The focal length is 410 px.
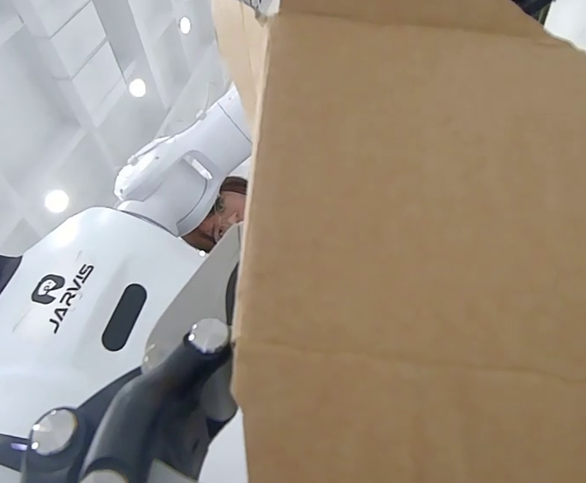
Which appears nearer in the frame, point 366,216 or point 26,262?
point 366,216

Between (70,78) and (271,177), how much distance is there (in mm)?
5351

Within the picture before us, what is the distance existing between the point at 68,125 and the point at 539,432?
218.37 inches

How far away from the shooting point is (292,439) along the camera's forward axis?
0.056 metres

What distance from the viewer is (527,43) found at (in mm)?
92

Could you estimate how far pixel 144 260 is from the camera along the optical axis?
428 millimetres

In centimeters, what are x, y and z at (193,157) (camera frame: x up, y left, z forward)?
(12.0, 14.1, 55.3)

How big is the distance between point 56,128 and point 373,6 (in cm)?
540.7

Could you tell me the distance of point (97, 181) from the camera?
4.975 metres

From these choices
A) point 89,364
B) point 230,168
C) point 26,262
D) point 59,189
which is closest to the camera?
point 89,364

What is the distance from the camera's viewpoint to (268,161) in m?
0.075

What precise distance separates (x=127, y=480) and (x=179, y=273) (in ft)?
1.302

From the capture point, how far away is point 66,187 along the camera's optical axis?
464.8 centimetres

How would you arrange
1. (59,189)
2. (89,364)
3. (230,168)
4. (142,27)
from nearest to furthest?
1. (89,364)
2. (230,168)
3. (59,189)
4. (142,27)

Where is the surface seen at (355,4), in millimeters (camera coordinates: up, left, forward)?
(54, -14, 89)

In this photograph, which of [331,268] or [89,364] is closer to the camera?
[331,268]

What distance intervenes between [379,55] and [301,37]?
0.018 m

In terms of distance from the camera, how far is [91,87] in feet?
15.490

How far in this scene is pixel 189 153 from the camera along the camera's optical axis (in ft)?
1.809

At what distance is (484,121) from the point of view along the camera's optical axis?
0.272ft

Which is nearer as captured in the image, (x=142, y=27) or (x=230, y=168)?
(x=230, y=168)

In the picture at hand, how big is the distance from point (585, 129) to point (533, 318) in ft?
0.145

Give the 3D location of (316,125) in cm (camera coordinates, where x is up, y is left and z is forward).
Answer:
(2.3, -0.4, 8.0)
